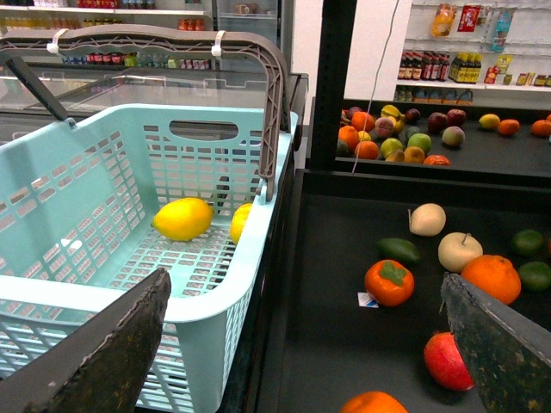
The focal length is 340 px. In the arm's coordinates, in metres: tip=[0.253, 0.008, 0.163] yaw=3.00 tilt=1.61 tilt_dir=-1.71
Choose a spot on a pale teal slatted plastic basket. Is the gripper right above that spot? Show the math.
Pale teal slatted plastic basket: at (256, 256)
Spot straight below the gripper: below the picture
Offset right in the picture ≈ -0.018 m
Offset up in the picture ≈ 0.100 m
Picture right, in the arm's axes = (cos(yaw), sin(yaw)) = (cos(3.00), sin(3.00)) = (-0.990, 0.141)
Picture up, in the arm's axes = (-sin(yaw), cos(yaw)) = (-0.141, -0.990)
Move = offset right × picture right + offset up × picture up = -0.018 × (-0.990, 0.141) + 0.100 × (-0.141, -0.990) = (0.004, -0.102) m
Goal = tip + move = (0.253, 0.008) + (0.004, -0.102) = (0.257, -0.094) m
Distance to move = √(0.004² + (-0.102)²) = 0.102 m
Lined up (within 0.02 m)? 0.102 ≥ 0.02, so no
